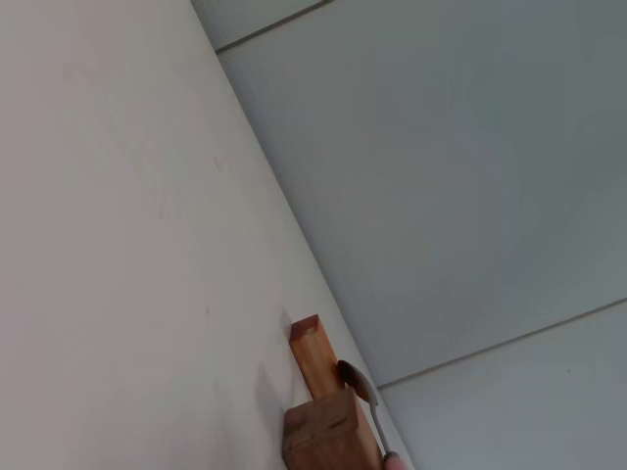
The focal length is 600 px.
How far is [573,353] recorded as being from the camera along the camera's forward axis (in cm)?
69.5

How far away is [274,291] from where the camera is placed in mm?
327

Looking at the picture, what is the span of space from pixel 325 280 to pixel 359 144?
149mm

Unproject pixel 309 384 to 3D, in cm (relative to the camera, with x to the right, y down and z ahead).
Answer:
(0.1, 7.4, 30.1)

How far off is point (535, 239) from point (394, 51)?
9.79 inches

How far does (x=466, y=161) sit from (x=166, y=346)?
471 mm

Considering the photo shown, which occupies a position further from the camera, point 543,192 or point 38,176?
point 543,192

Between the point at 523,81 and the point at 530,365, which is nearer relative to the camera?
the point at 523,81

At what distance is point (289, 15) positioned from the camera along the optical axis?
49.9 cm

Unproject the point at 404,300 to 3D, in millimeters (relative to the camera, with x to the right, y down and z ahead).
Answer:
(104, 67, 641)

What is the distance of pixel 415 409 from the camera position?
71.6 centimetres

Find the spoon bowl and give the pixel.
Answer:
[355, 380]

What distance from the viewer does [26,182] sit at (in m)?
0.120

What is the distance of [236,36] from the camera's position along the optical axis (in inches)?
19.77

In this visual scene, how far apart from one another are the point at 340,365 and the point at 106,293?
0.630 ft

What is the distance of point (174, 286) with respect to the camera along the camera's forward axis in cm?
17.7

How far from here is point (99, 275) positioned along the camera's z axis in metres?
0.134

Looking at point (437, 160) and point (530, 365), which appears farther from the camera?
point (530, 365)
